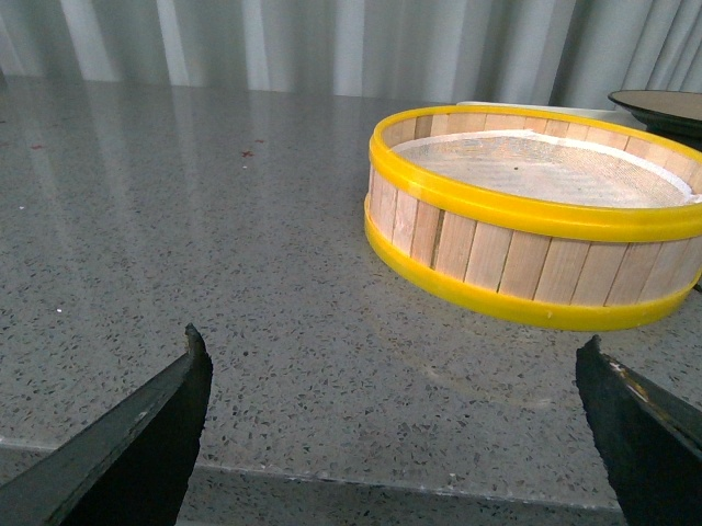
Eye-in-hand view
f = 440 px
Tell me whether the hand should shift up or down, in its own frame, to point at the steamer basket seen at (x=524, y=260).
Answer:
down
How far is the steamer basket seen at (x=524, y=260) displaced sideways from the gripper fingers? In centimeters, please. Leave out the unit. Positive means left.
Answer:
-7.5
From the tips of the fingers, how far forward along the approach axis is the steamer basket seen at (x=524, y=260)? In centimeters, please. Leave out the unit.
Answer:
10.7
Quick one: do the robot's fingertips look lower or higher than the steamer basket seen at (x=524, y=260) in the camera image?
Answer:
lower
